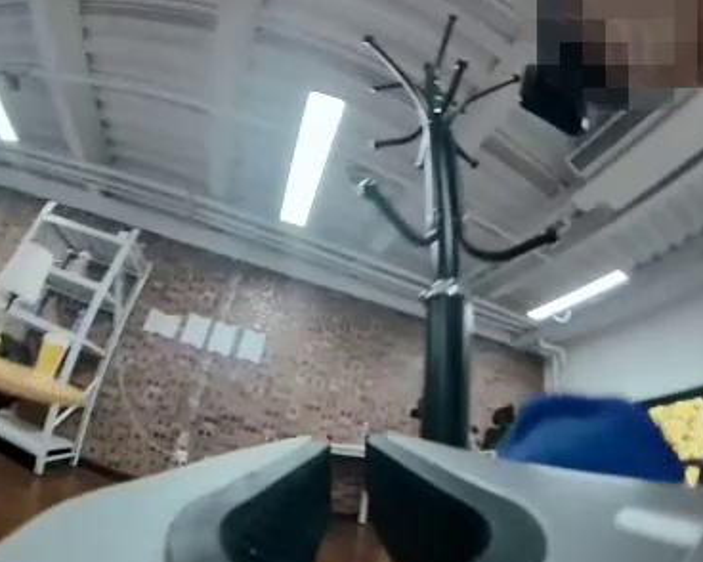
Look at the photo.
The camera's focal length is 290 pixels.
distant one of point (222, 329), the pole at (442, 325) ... point (222, 329)
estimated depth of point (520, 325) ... 12 ft
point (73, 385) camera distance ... 5 ft
